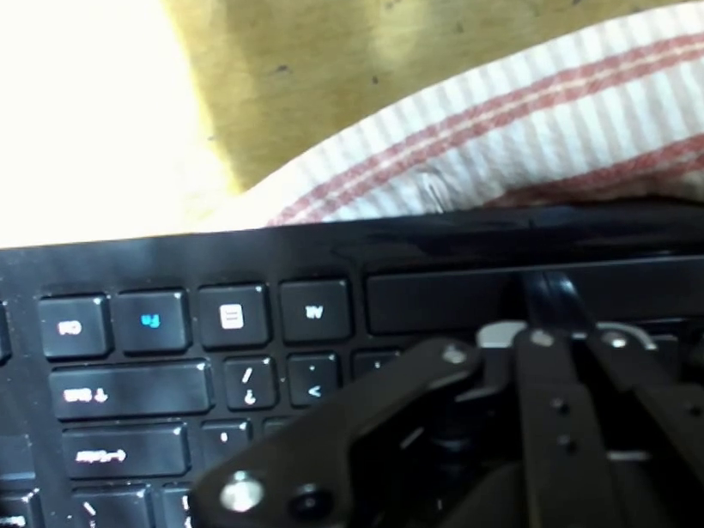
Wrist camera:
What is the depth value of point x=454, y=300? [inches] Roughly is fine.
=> 6 in
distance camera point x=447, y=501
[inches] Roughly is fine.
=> 5 in
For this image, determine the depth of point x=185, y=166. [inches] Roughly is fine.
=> 8 in
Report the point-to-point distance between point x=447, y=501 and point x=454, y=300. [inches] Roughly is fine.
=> 2 in
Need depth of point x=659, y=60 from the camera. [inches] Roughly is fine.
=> 6 in
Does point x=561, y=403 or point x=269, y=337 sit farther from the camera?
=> point x=269, y=337
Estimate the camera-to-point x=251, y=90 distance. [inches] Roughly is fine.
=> 7 in
